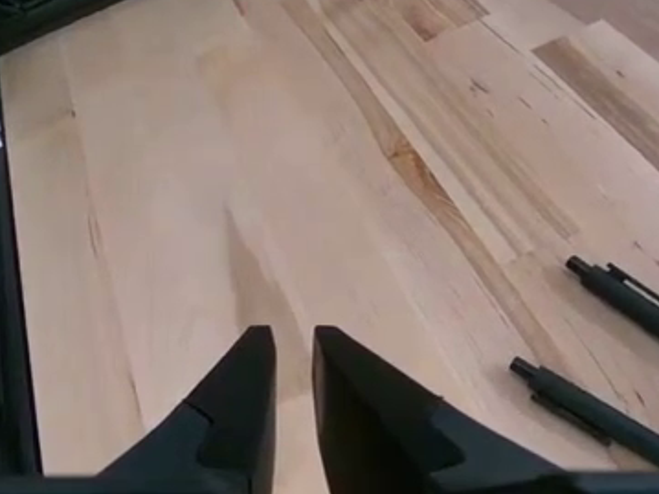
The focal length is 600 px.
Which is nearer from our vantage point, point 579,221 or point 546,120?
point 579,221

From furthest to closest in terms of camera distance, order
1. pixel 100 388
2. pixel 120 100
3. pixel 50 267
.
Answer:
1. pixel 120 100
2. pixel 50 267
3. pixel 100 388

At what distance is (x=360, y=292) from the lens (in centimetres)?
28.0

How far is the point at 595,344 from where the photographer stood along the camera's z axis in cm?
25.5

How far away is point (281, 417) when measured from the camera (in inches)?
9.95

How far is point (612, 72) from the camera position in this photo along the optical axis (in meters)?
0.332

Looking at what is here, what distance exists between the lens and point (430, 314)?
270 mm

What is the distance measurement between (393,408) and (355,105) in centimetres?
29.0

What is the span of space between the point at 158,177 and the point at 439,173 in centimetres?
15.7

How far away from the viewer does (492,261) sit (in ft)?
0.921

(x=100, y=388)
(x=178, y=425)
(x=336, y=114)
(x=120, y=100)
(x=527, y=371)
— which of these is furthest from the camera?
(x=120, y=100)

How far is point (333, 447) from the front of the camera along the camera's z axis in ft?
0.298

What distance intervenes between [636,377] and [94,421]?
0.226 metres

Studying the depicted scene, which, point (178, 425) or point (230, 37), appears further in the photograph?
point (230, 37)

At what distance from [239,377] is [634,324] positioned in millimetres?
221

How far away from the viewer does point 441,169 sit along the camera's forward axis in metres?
0.312

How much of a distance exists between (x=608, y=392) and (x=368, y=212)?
0.422 ft

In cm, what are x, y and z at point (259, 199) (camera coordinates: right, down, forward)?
(-3.8, -2.6, 31.9)

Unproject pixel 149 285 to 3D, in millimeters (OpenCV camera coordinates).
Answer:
(-93, 20, 298)

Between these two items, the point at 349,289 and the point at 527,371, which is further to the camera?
the point at 349,289

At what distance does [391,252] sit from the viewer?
0.290 metres

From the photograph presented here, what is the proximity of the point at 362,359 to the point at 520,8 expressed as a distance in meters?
0.336

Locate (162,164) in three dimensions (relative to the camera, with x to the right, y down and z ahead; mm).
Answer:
(-99, -49, 343)
